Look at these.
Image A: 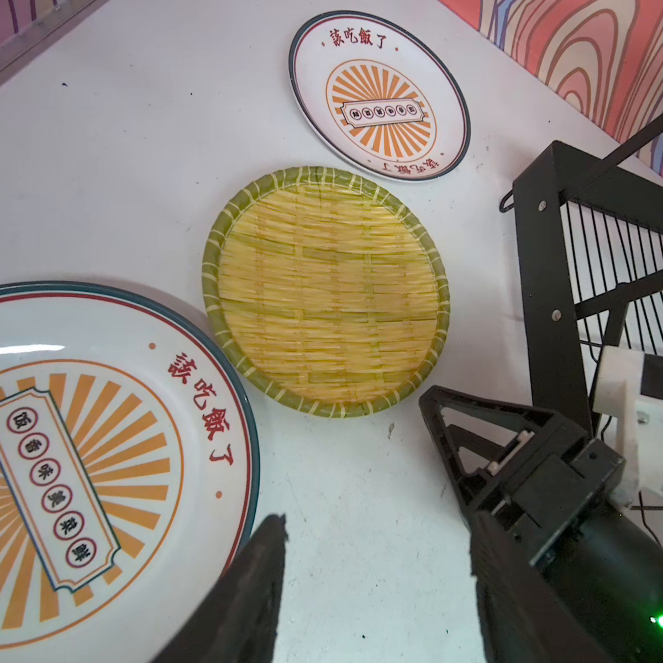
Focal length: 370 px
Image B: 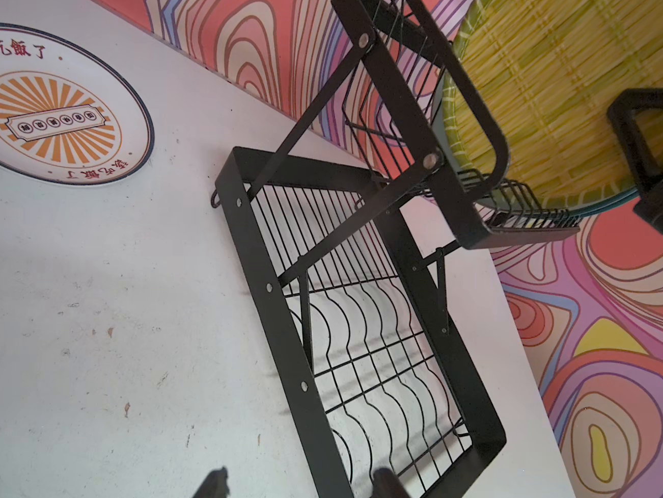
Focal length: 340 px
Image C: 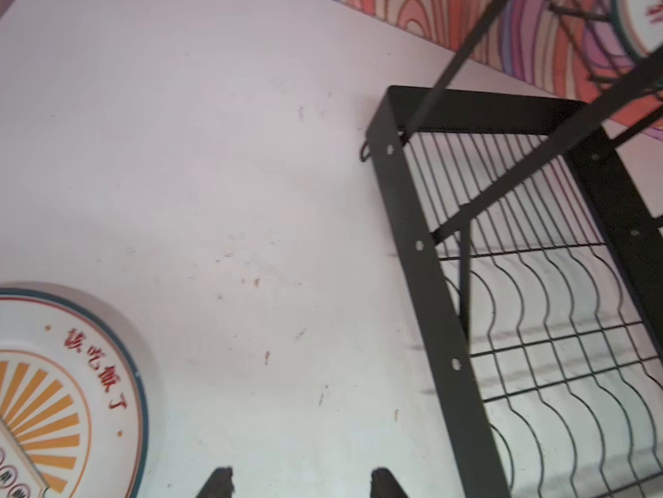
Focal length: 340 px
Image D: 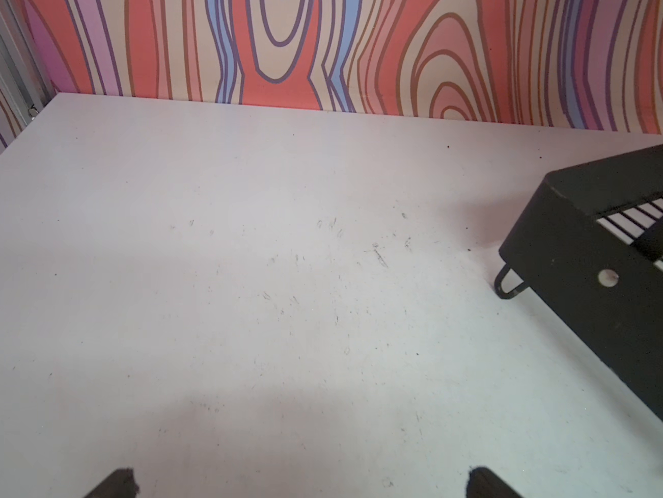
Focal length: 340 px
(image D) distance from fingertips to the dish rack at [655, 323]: 0.173m
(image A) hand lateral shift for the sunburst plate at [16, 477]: left: 0.179m
